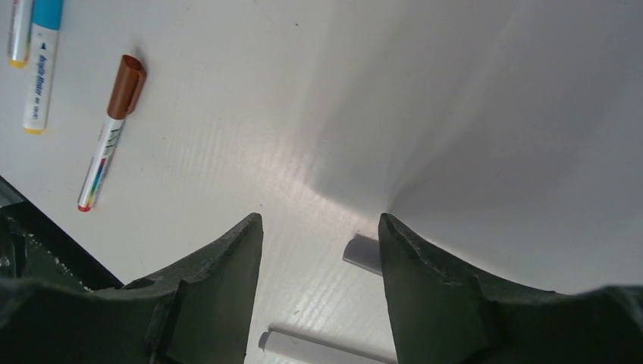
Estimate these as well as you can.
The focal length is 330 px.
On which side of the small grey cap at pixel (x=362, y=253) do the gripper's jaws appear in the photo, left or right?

left

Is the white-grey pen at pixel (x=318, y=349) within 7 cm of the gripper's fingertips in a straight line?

no

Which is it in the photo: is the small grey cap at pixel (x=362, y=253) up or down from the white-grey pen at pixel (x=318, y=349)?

up

